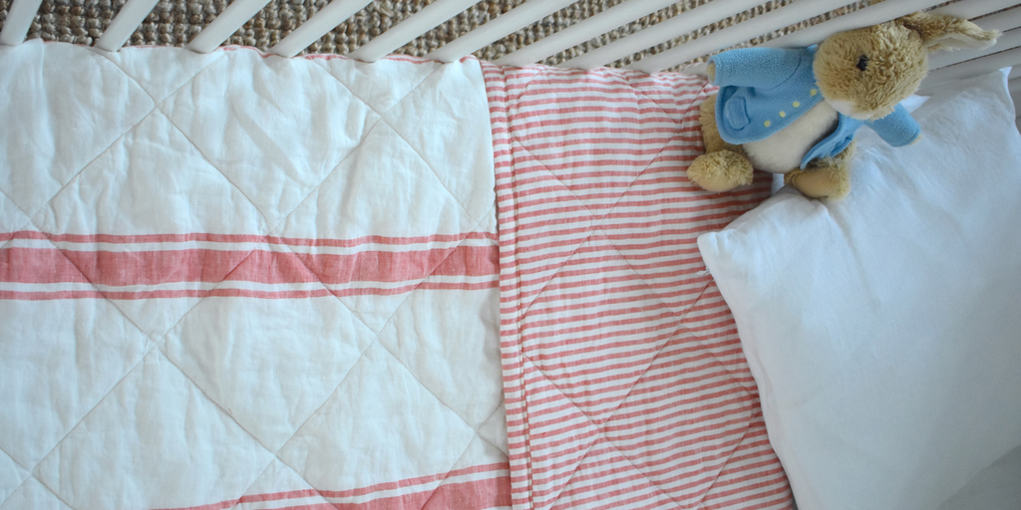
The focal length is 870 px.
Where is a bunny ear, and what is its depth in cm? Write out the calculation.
Position in the image: (948, 32)
Endpoints: (896, 20), (995, 41)
Apparent size = √((995 - 896)² + (41 - 20)²) = 101 px
Actual size ≈ 7.2 cm
Distance = focal length · actual size / apparent size = 870 · 7.2 / 101 = 62.0 cm
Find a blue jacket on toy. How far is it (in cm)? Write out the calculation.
Position in the image: (785, 99)
Endpoints: (714, 79), (916, 137)
Apparent size = √((916 - 714)² + (137 - 79)²) = 210 px
Actual size ≈ 16.0 cm
Distance = focal length · actual size / apparent size = 870 · 16.0 / 210 = 66.3 cm
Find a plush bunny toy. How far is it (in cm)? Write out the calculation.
Position in the image: (820, 101)
Endpoints: (688, 168), (994, 31)
Apparent size = √((994 - 688)² + (168 - 31)²) = 335 px
Actual size ≈ 25.2 cm
Distance = focal length · actual size / apparent size = 870 · 25.2 / 335 = 65.4 cm
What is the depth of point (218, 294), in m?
0.612
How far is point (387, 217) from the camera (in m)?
0.658
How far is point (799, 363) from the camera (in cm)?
69.7
